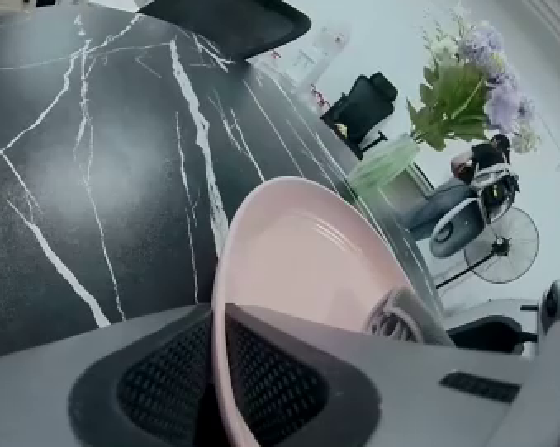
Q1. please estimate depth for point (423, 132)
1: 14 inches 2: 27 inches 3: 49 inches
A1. 1

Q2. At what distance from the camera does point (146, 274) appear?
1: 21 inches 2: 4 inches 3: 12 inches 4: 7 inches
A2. 2

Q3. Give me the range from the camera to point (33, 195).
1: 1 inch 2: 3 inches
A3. 2

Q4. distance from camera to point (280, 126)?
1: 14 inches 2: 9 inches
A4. 1

